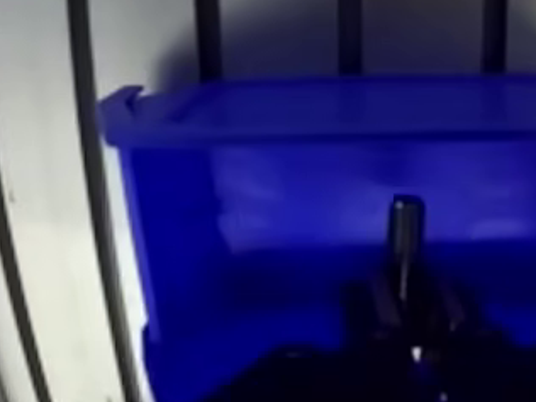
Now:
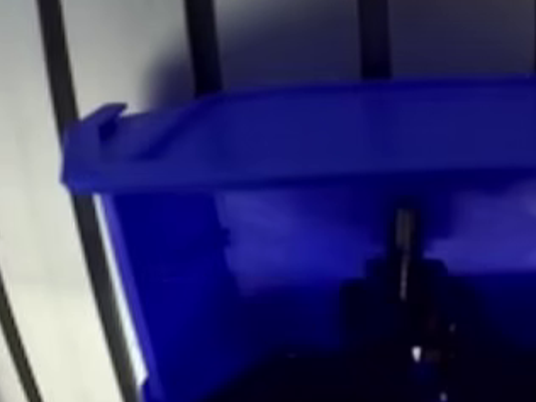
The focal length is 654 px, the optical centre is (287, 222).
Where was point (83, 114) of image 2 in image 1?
[102, 95]
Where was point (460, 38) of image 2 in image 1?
[420, 42]
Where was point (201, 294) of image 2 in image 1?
[196, 250]
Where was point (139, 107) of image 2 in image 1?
[153, 90]
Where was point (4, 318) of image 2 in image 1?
[11, 278]
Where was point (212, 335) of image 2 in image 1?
[204, 287]
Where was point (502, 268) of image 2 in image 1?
[452, 236]
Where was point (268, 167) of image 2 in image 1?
[269, 128]
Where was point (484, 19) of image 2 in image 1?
[440, 27]
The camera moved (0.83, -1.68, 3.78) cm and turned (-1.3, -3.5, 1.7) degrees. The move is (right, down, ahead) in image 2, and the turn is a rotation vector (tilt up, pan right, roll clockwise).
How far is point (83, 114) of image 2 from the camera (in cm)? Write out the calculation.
Match in image 1: (102, 95)
Lens distortion: too large to triangulate
Depth ≈ 20.2 cm
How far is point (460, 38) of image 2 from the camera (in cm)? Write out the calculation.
Match in image 1: (420, 42)
Lens distortion: too large to triangulate
Depth ≈ 17.3 cm
